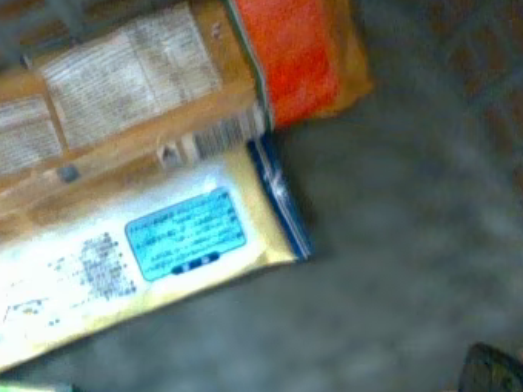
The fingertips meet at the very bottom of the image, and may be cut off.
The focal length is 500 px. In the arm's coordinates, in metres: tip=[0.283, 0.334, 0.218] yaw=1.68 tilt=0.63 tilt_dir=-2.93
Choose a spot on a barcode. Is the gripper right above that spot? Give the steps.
Barcode: at (242, 128)
Spot straight below the gripper: (240, 314)
Gap right in the picture ~ 0.002 m
Gap up in the picture ~ 0.098 m
Picture right, in the arm's axes = (cos(yaw), sin(yaw)) = (cos(1.68), sin(1.68)) = (-0.109, 0.994)
Picture up, in the arm's axes = (-sin(yaw), cos(yaw)) = (-0.994, -0.109)
Move = gap right * picture right + gap up * picture up = 0.002 * (-0.109, 0.994) + 0.098 * (-0.994, -0.109) = (-0.098, -0.009) m
Goal = tip + move = (0.283, 0.334) + (-0.098, -0.009) = (0.185, 0.325) m
Length of the move = sqrt((-0.098)**2 + (-0.009)**2) = 0.098 m
Lined up (within 0.02 m)? 0.098 >= 0.02, so no
